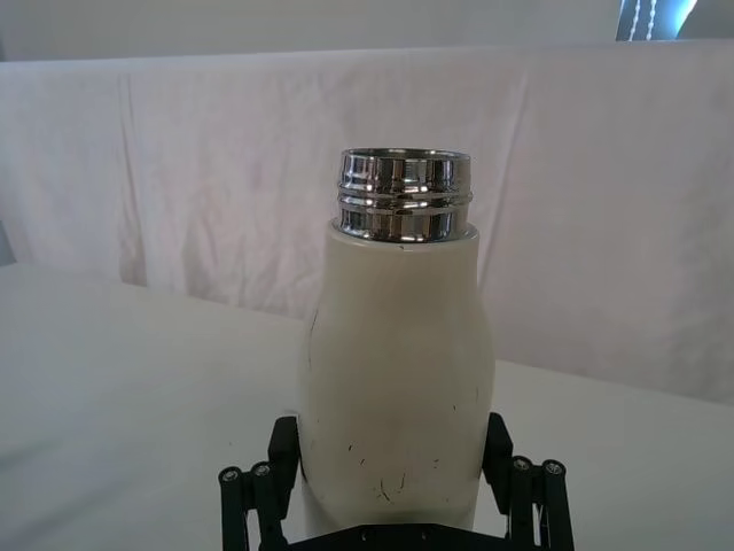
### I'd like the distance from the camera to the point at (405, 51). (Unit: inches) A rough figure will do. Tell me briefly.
19 inches.

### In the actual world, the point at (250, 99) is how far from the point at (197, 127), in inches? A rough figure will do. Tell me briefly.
Around 4 inches, point to point.

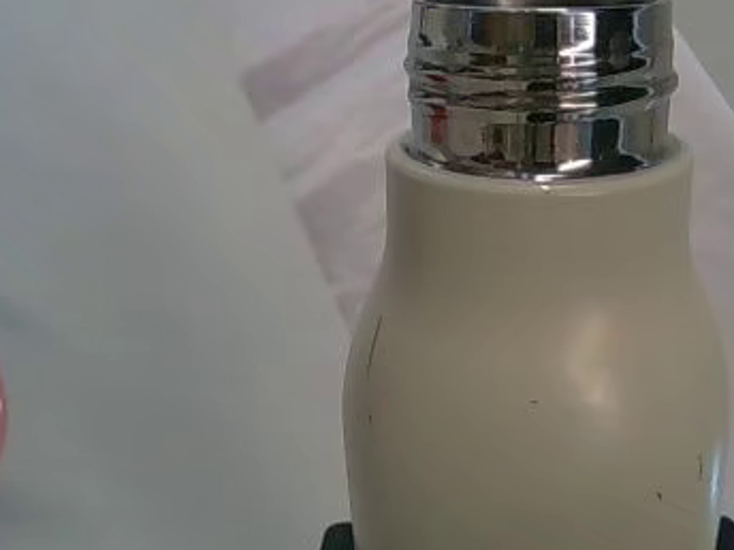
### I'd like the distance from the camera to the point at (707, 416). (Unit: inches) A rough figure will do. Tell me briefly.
5 inches.

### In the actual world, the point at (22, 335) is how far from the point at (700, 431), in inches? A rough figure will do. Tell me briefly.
Around 12 inches, point to point.

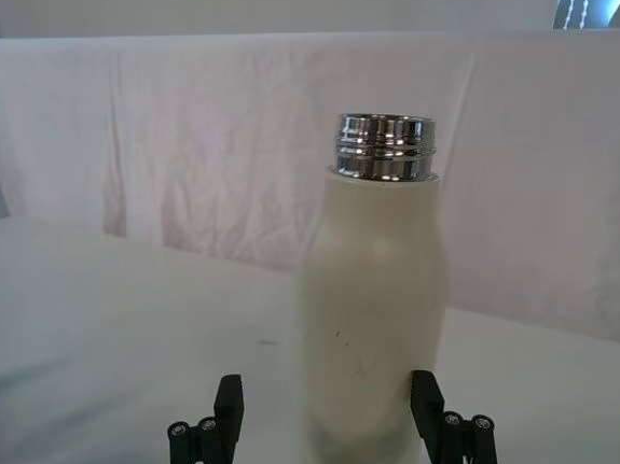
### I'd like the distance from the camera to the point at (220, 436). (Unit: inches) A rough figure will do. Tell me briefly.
6 inches.

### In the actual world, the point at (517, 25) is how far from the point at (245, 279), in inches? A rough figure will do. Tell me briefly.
Around 22 inches, point to point.

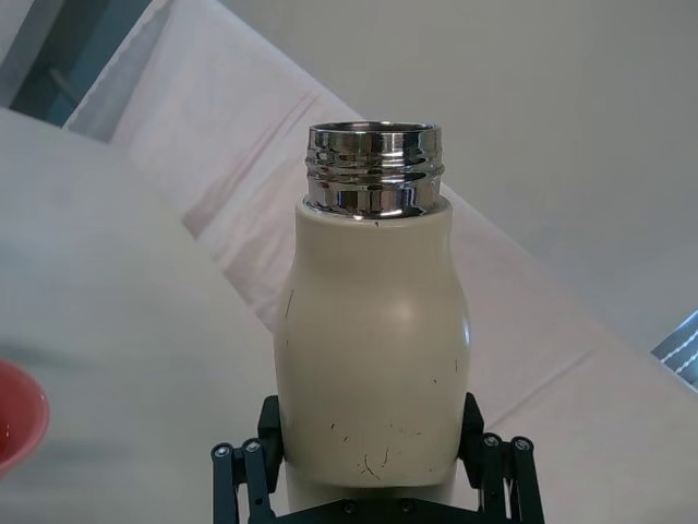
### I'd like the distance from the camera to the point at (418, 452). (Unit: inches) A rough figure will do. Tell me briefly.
5 inches.

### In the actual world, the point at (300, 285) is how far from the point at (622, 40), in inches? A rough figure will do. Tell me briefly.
Around 32 inches, point to point.

